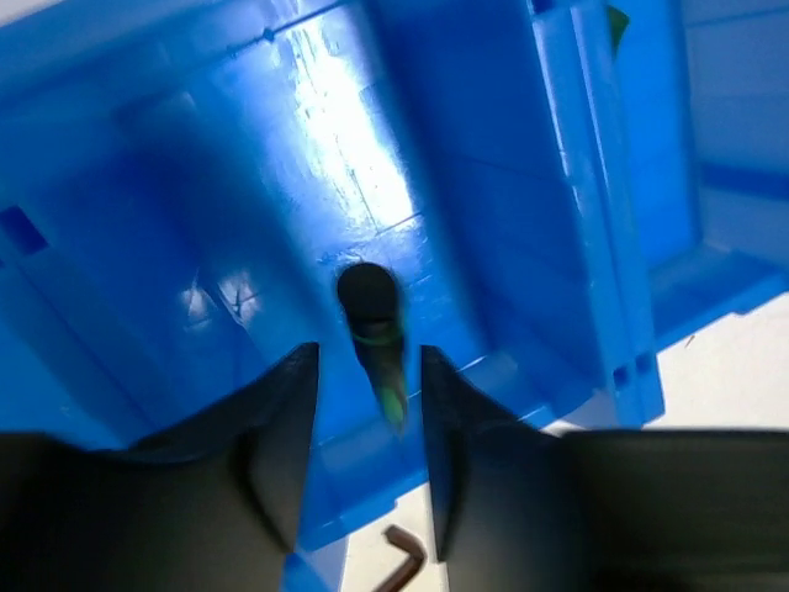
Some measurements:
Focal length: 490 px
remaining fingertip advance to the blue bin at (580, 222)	3.6cm.
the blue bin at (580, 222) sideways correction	6.7cm to the right.
